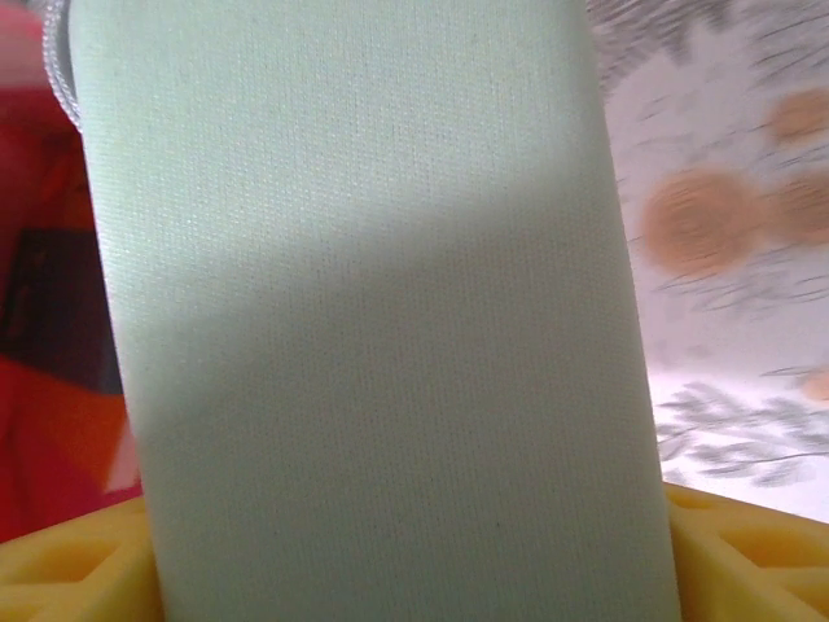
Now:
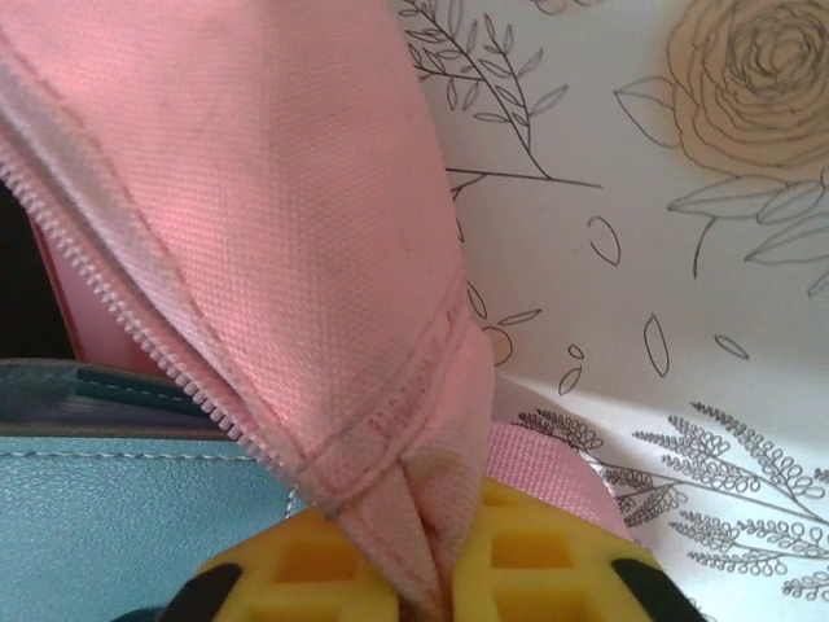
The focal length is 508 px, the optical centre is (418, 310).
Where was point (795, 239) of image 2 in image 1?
[716, 298]
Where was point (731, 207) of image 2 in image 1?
[685, 287]
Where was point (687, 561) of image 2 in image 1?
[703, 476]
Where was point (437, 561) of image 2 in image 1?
moved
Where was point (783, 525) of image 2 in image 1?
[747, 444]
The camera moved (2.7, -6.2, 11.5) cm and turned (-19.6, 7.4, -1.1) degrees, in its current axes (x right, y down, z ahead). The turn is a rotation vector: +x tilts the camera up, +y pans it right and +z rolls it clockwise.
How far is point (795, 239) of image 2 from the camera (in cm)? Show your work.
Match in image 1: (716, 298)
Lens distortion: small
With the camera's turn undone = (716, 298) rotated by (19.6, -7.4, 1.1) degrees = (651, 128)
Disparity in x = 651 − 795 = -144 px
Pixels from centre = 651 − 418 = 233 px
Depth = (focal length × move right − pixels from centre × move ahead) / disparity = (508 × 2.7 − 233 × 11.5) / (-144) = (1371.6 − 2679.5) / (-144) = -1307.9 / (-144) = 9.1 cm
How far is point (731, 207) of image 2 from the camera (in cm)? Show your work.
Match in image 1: (685, 287)
Lens distortion: small
With the camera's turn undone = (685, 287) rotated by (19.6, -7.4, 1.1) degrees = (624, 114)
Disparity in x = 624 − 731 = -107 px
Pixels from centre = 624 − 418 = 206 px
Depth = (focal length × move right − pixels from centre × move ahead) / disparity = (508 × 2.7 − 206 × 11.5) / (-107) = (1371.6 − 2369) / (-107) = -997.4 / (-107) = 9.3 cm
